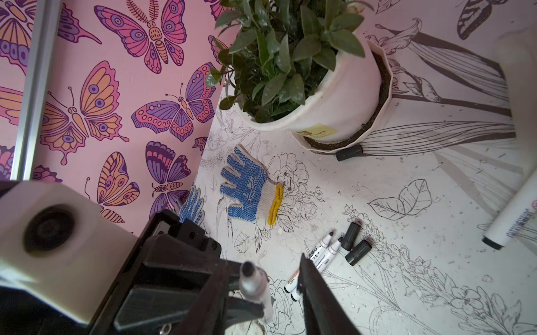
If the robot must leave behind whichever item appears nearer the bottom of the photo, which of the blue-dotted glove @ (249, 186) or the potted plant does it take?
Answer:
The potted plant
If the true camera distance of the potted plant were mistakenly recorded as the distance of the blue-dotted glove, would the recorded value for the blue-dotted glove be too low or too high?
Answer:
Too low
